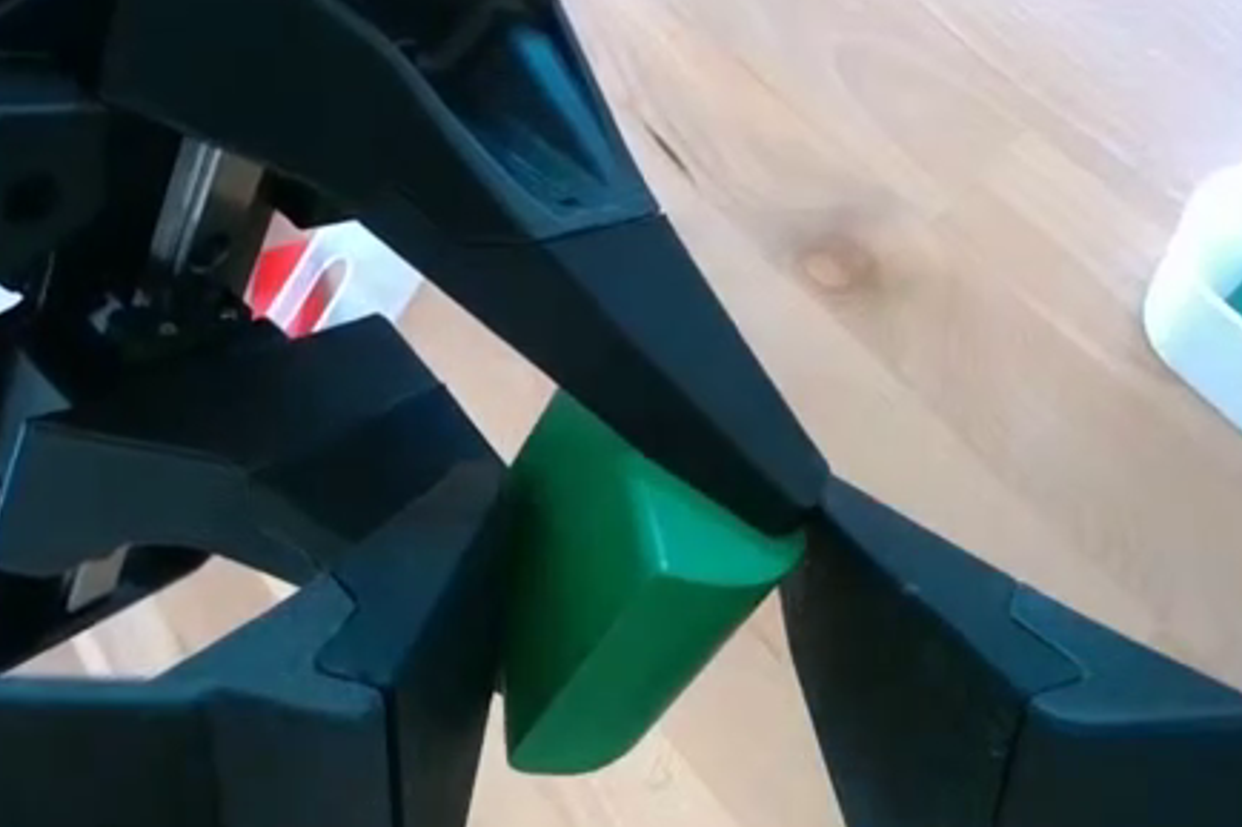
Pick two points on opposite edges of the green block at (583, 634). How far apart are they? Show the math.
True size ≈ 3.4 cm
Edge pixels: (510, 759), (676, 478)
Size in the image = sqrt((676 - 510)^2 + (759 - 478)^2) = 326 px
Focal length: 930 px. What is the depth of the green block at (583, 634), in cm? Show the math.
Depth = focal length * true size / size in the image = 930 * 3.4 / 326 = 9.7 cm
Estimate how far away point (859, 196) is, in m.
0.333
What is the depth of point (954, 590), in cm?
7.2
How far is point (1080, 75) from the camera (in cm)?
31.6
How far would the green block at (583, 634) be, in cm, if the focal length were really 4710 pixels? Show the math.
Depth = focal length * true size / size in the image = 4710 * 3.4 / 326 = 49.1 cm
